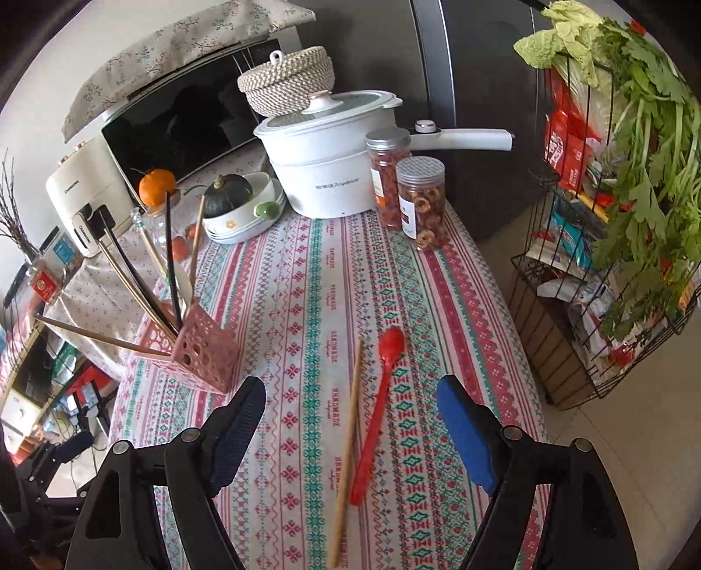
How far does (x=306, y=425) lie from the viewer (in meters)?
0.251

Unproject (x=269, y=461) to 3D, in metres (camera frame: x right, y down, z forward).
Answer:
(-0.083, 0.153, 0.232)

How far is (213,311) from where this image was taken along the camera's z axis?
14.65 inches

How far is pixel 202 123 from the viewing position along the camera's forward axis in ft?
1.420

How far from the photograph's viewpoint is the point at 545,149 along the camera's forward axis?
25.0 centimetres

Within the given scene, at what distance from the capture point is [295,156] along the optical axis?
0.333 m

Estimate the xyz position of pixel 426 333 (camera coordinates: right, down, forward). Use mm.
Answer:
(80, 27, 285)

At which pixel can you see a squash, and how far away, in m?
(226, 194), 0.403 m

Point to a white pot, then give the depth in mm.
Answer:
(333, 175), 354 mm

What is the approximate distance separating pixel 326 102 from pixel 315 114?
0.031 m

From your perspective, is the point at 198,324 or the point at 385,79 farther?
the point at 385,79

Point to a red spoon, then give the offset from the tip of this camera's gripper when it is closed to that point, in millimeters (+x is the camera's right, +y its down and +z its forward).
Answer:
(381, 400), offset (27, 52, 120)

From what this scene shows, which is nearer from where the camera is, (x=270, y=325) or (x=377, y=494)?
(x=377, y=494)

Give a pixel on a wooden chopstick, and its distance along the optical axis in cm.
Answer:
(348, 447), 22.8 cm

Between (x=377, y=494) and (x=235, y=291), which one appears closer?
(x=377, y=494)

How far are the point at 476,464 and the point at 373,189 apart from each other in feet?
1.281

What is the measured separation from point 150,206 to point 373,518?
60.6cm

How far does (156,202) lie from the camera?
39.3cm

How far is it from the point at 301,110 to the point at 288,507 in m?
0.551

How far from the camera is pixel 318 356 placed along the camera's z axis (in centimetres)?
29.5

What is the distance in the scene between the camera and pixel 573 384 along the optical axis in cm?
33.4
